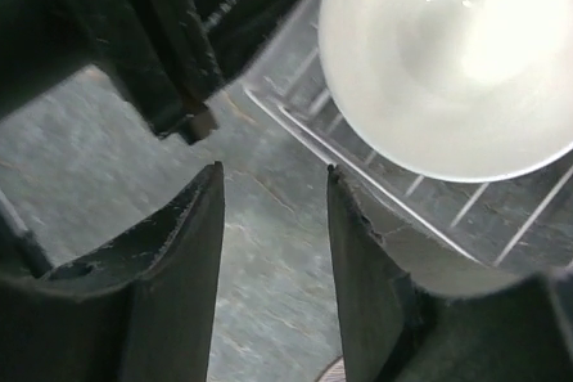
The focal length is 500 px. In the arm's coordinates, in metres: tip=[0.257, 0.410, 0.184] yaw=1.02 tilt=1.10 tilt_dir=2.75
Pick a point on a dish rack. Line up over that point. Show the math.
Dish rack: pixel (531, 221)
Going straight down, the gripper lands at: (357, 198)
Error right in the image ≈ 0.096 m
Error up in the image ≈ -0.014 m
Image right, in the arm's axes = (cos(yaw), sin(yaw)) = (cos(1.02), sin(1.02)) = (0.523, 0.852)
Image up, in the arm's axes = (-sin(yaw), cos(yaw)) = (-0.852, 0.523)
Move = error right × image right + error up × image up = 0.096 × (0.523, 0.852) + (-0.014) × (-0.852, 0.523) = (0.062, 0.074) m
Target = tip + move = (0.257, 0.410) + (0.062, 0.074) = (0.319, 0.484) m
Length of the move = √(0.062² + 0.074²) = 0.097 m
Already lined up (within 0.02 m)? 0.097 ≥ 0.02, so no
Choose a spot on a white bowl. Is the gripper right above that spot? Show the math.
White bowl: pixel (477, 25)
Going straight down, the gripper lands at: (357, 198)
Error right in the image ≈ 0.069 m
Error up in the image ≈ 0.077 m
Image right, in the arm's axes = (cos(yaw), sin(yaw)) = (cos(1.02), sin(1.02)) = (0.523, 0.852)
Image up, in the arm's axes = (-sin(yaw), cos(yaw)) = (-0.852, 0.523)
Move = error right × image right + error up × image up = 0.069 × (0.523, 0.852) + 0.077 × (-0.852, 0.523) = (-0.030, 0.099) m
Target = tip + move = (0.257, 0.410) + (-0.030, 0.099) = (0.227, 0.509) m
Length of the move = √((-0.030)² + 0.099²) = 0.103 m
Lined up (within 0.02 m)? 0.103 ≥ 0.02, so no
